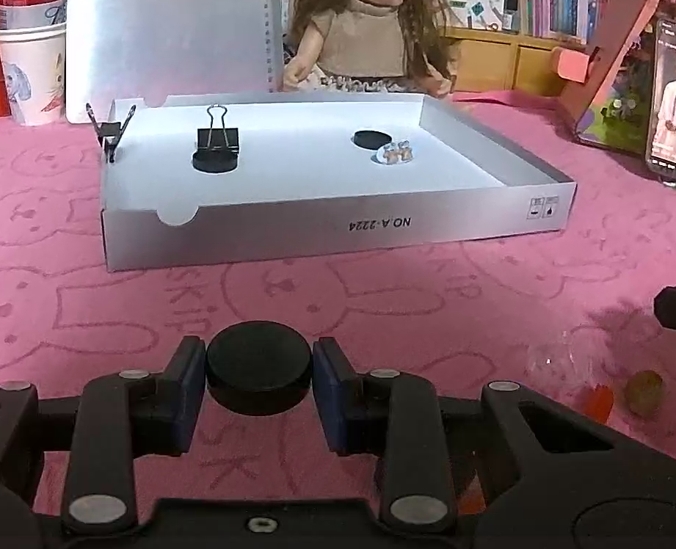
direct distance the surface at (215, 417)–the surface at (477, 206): 0.204 meters.
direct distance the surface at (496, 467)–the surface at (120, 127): 0.359 meters.
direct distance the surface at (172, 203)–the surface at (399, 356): 0.180 meters.
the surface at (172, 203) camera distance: 0.333 meters.
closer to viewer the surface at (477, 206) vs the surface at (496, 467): The surface at (496, 467).
